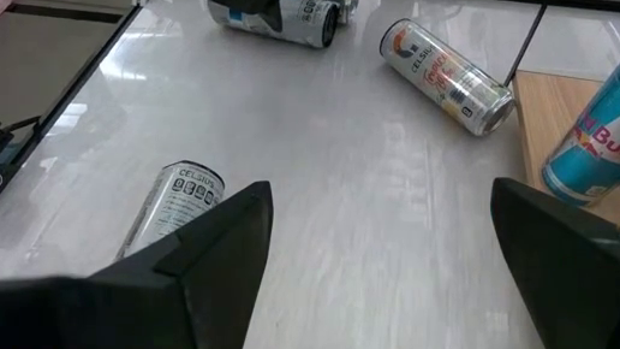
Verify: width of the canned beverage @ <475, 100> > 0.022m?
A: Yes
B: No
A
What's the physical length of the canned beverage @ <475, 100>?
A: 0.159m
B: 0.344m
A
Work out how far the can @ <190, 187> is from the camera's viewpoint.
A: 0.642m
B: 0.302m
B
Looking at this photo, what's the depth of the canned beverage @ <475, 100>?
A: 0.386m
B: 0.792m
A
